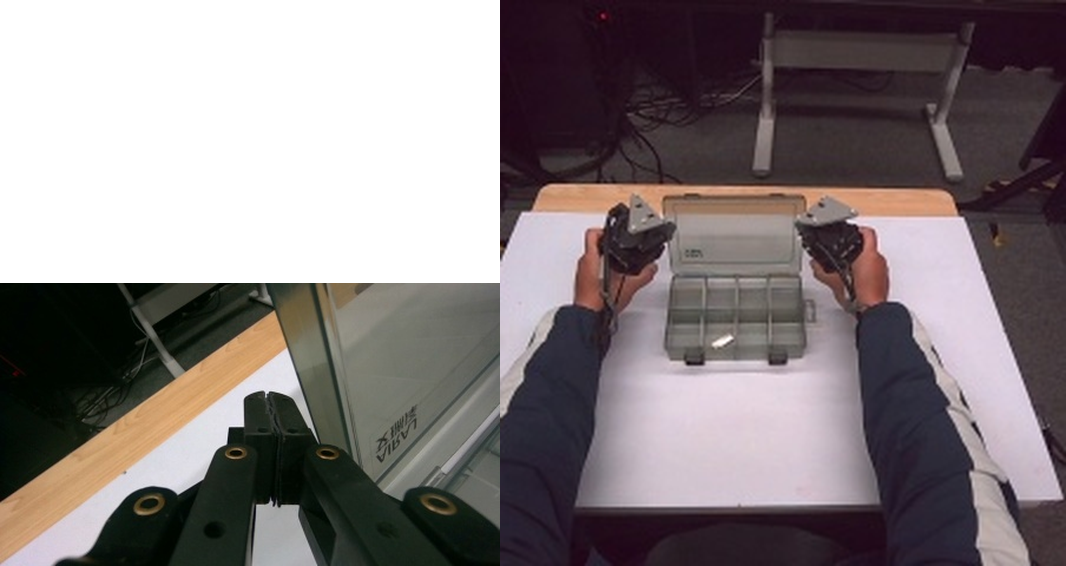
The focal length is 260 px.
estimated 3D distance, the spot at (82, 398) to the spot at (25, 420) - 0.654 m
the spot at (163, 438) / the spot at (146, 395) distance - 1.315 m
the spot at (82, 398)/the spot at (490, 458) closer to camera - the spot at (490, 458)
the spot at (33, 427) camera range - 1.040 m
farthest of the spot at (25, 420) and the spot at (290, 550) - the spot at (25, 420)
